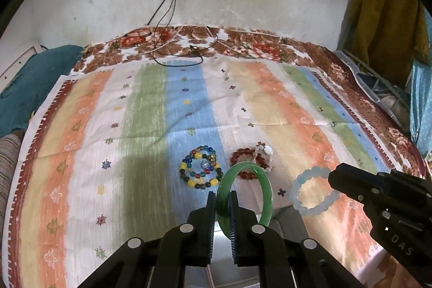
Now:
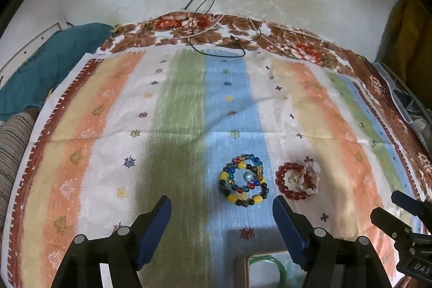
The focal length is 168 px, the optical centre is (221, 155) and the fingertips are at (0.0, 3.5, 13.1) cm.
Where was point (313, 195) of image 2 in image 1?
[267, 174]
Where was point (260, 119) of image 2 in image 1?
[214, 116]
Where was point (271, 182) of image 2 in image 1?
[226, 167]
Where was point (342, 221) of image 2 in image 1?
[303, 194]
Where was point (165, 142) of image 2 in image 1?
[133, 145]
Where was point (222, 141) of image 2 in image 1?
[181, 139]
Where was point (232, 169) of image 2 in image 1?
[189, 159]
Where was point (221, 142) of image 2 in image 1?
[180, 140]
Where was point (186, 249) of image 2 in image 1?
[156, 231]
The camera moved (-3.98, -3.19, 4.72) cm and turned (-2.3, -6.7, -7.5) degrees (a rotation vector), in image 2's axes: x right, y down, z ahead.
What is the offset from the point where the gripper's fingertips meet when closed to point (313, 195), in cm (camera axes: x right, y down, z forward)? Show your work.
Same point in image 1: (267, 174)
Lens distortion: too large to triangulate
Estimated depth ≈ 26.0 cm
Right of the camera ≈ 16.2 cm
Down from the camera ≈ 7.1 cm
Offset = (right, down, depth) − fingertips = (16.2, 7.1, 26.0) − (0.0, 3.5, 13.1) = (16.2, 3.6, 12.9) cm
Would closing now pinch that exact spot? no
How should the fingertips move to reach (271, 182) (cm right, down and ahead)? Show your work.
Same point in image 1: (226, 167)
Lens distortion: too large to triangulate
Estimated depth ≈ 26.9 cm
Right of the camera ≈ 8.4 cm
Down from the camera ≈ 4.5 cm
Offset = (right, down, depth) − fingertips = (8.4, 4.5, 26.9) − (0.0, 3.5, 13.1) = (8.4, 1.0, 13.8) cm
Would closing now pinch that exact spot? no
